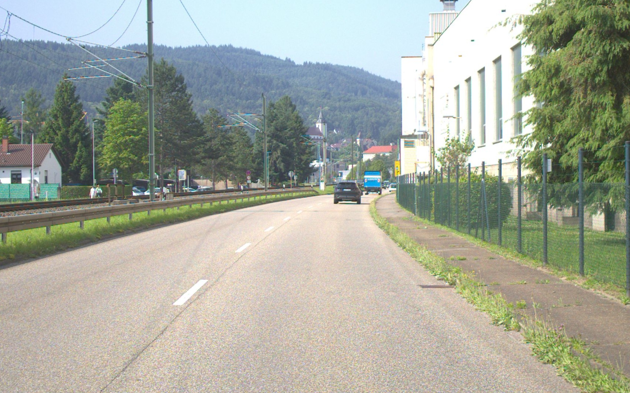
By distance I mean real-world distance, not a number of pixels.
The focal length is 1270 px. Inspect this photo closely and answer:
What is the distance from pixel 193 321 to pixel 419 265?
1066cm

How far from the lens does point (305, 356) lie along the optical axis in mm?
11180

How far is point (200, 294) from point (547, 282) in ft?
15.9

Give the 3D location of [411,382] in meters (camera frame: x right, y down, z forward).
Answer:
(0.75, 1.43, 9.85)

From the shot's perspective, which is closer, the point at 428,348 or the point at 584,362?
the point at 584,362

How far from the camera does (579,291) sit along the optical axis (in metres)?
16.7

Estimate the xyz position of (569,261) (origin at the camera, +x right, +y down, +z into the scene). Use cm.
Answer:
(418, 106, 2094)

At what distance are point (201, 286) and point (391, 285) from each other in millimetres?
2860

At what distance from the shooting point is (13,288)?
1756 cm

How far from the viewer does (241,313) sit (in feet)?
48.7

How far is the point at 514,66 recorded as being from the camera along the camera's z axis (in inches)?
2292

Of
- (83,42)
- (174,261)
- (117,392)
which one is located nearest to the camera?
(117,392)

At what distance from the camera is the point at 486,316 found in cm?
1478

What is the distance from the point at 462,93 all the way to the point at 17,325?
224 feet

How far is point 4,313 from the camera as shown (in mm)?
14341

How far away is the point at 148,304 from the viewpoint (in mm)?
15649

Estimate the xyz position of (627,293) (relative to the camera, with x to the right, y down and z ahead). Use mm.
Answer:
(3918, 1209, 16000)

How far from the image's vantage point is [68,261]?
23348 mm

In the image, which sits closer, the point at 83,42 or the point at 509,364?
the point at 509,364

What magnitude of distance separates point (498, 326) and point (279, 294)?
14.1 ft

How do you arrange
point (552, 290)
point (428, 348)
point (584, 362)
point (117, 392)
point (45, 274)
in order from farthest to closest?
point (45, 274)
point (552, 290)
point (428, 348)
point (584, 362)
point (117, 392)

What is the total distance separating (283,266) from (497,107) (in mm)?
42127
